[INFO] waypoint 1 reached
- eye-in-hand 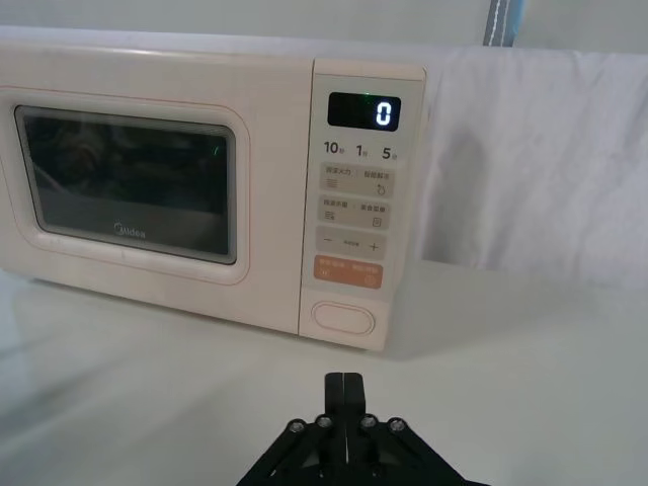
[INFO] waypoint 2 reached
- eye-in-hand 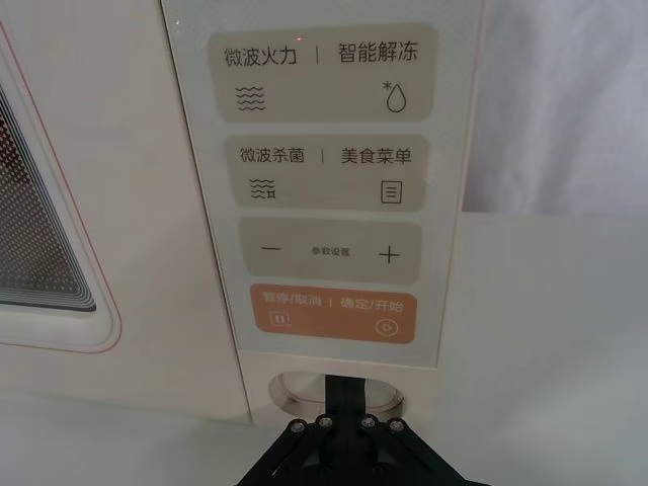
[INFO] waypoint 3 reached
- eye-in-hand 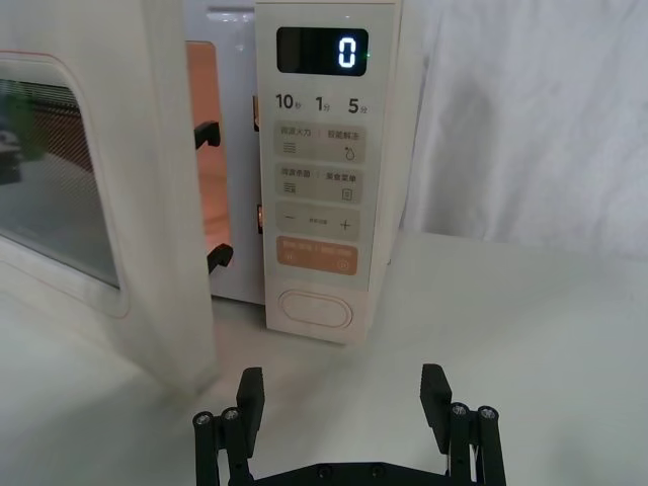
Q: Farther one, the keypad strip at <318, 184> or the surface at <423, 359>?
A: the surface at <423, 359>
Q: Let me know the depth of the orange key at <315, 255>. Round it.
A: approximately 11 inches
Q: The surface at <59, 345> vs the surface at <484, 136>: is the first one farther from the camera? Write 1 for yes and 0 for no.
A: 0
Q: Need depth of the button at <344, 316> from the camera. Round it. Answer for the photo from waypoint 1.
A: approximately 14 inches
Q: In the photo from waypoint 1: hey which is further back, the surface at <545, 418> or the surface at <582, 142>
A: the surface at <582, 142>
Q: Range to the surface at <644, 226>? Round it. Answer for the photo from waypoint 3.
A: approximately 21 inches
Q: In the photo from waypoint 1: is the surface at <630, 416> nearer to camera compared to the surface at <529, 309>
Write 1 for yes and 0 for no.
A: 1
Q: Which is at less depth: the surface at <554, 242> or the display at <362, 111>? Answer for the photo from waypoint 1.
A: the display at <362, 111>
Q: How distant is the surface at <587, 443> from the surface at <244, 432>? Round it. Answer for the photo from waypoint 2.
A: approximately 6 inches
